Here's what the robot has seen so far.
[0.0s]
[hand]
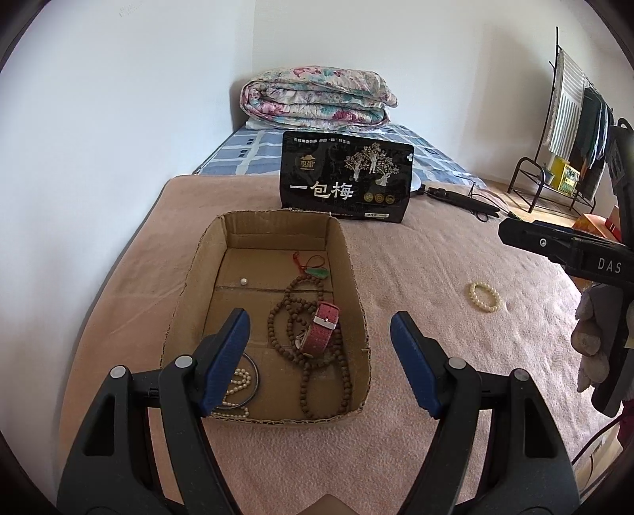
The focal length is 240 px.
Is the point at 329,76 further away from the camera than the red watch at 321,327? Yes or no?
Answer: yes
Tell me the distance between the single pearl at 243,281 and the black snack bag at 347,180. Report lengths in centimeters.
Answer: 25.0 cm
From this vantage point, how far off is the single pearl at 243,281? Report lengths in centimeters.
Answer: 29.9 cm
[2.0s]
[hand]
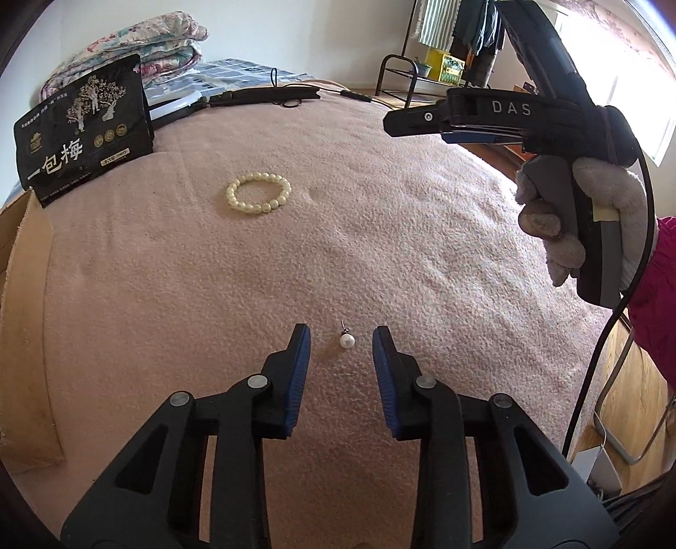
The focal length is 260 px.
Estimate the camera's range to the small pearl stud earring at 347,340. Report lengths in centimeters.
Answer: 14.4 cm
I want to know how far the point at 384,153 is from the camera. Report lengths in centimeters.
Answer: 30.5 cm
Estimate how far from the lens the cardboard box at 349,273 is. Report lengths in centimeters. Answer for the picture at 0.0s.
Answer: 26.0 cm
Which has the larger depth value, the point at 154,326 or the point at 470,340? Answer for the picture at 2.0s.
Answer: the point at 470,340
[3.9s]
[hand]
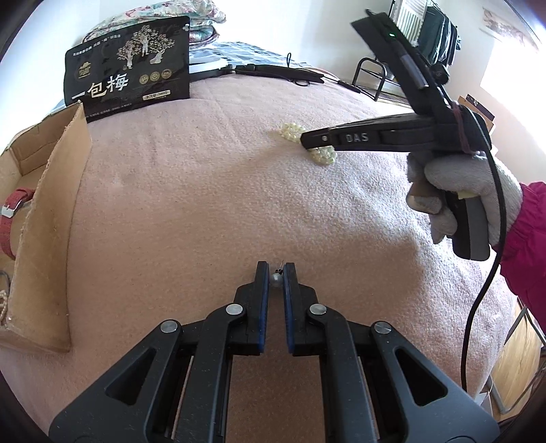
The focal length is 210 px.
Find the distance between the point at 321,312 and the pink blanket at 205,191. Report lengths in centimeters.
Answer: 12.9 cm
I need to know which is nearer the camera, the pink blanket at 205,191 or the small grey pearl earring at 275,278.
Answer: the small grey pearl earring
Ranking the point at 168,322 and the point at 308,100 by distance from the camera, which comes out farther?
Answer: the point at 308,100
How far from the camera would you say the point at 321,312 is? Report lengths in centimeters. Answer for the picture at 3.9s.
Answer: 7.7 cm
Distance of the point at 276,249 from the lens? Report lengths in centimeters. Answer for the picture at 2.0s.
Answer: 18.3 cm
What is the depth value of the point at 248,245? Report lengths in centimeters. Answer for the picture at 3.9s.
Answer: 14.0 cm
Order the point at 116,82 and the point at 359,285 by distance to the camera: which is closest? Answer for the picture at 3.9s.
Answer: the point at 359,285
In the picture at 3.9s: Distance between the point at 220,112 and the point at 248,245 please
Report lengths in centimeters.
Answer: 20.8 cm
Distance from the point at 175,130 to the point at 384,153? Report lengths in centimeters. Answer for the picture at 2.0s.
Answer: 32.4 cm
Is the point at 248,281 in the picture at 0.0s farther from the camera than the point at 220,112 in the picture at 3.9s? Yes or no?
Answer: yes
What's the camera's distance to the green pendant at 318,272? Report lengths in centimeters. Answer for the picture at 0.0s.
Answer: 32.4 cm
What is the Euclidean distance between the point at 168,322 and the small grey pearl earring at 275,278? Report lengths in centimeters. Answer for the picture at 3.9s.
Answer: 7.0 cm
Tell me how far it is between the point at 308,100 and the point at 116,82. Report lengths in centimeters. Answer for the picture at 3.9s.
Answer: 33.9 cm
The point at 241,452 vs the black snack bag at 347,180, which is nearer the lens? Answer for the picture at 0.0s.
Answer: the point at 241,452
